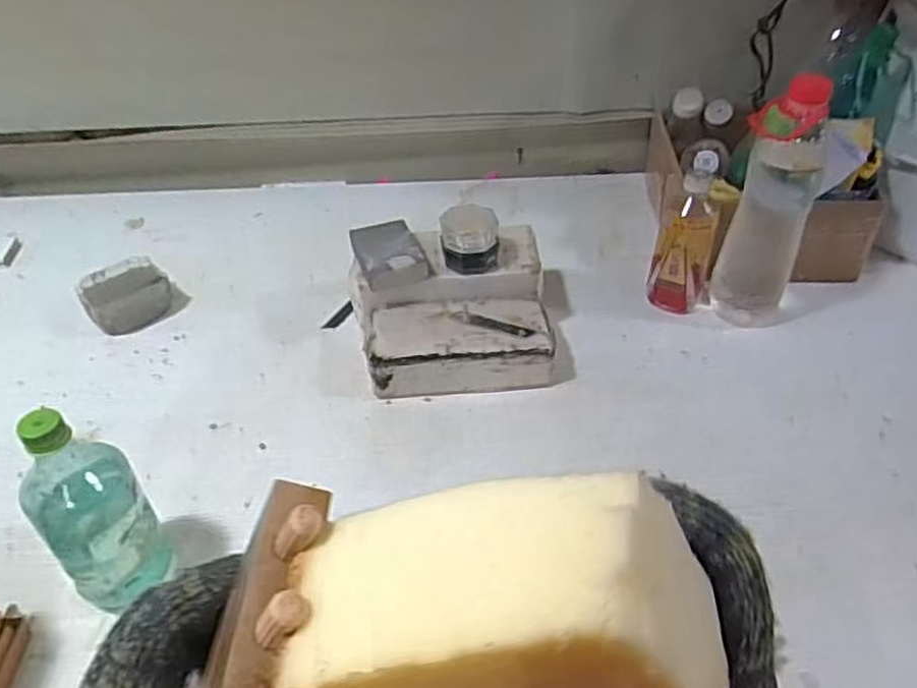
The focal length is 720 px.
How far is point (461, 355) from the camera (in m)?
0.802
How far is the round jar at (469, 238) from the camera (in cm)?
83.7
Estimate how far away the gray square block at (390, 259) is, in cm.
84.8
